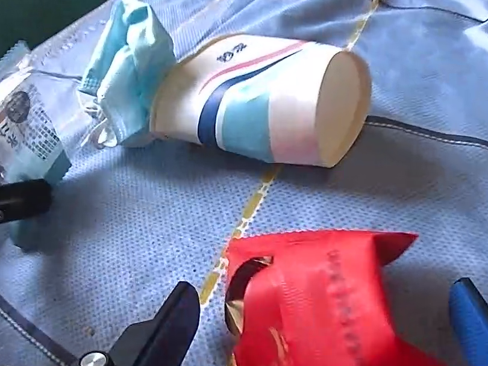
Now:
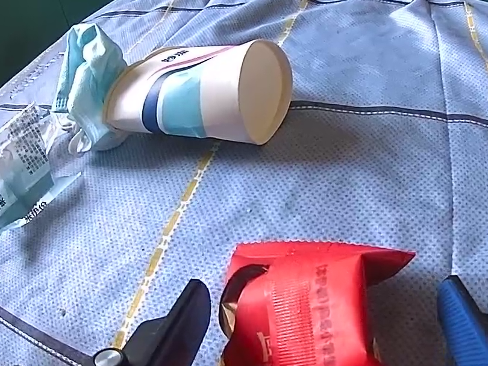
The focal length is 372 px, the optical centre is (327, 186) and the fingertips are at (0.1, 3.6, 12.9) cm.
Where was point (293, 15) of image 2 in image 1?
[364, 16]
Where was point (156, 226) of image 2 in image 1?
[211, 243]
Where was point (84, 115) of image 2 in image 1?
[113, 108]
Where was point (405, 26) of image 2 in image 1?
[481, 46]
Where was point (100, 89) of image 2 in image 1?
[140, 84]
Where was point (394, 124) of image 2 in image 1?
[478, 159]
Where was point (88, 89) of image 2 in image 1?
[126, 80]
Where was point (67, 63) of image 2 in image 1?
[106, 39]
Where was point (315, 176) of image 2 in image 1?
[398, 208]
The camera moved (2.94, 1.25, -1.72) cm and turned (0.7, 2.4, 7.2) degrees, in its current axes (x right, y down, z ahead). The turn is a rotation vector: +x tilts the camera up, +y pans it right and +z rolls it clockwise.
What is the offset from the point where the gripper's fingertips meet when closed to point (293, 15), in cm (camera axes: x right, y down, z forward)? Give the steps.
Match in image 1: (364, 16)
Lens distortion: too large to triangulate
Depth ≈ 29.7 cm
Right of the camera ≈ -2.9 cm
Down from the camera ≈ -14.9 cm
Offset = (right, down, depth) - fingertips = (-2.9, -14.9, 29.7) - (0.1, 3.6, 12.9) = (-3.0, -18.5, 16.8) cm
Between the fingers? no
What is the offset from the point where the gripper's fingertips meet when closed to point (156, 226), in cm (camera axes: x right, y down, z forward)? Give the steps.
Match in image 1: (211, 243)
Lens distortion: too large to triangulate
Depth ≈ 15.8 cm
Right of the camera ≈ -7.9 cm
Down from the camera ≈ 1.8 cm
Offset = (right, down, depth) - fingertips = (-7.9, 1.8, 15.8) - (0.1, 3.6, 12.9) = (-8.0, -1.8, 2.9) cm
Between the fingers? no
